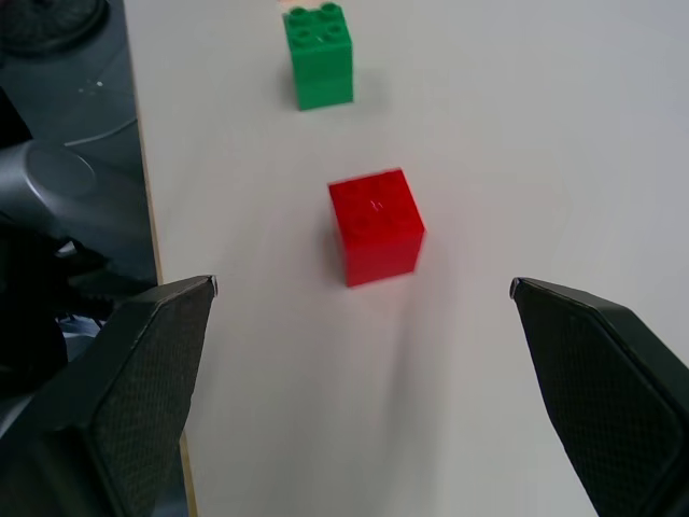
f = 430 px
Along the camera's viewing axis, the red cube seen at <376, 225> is 15.1 cm out.
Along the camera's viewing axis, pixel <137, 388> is 6.3 cm out.
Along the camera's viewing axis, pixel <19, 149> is 34.4 cm out.
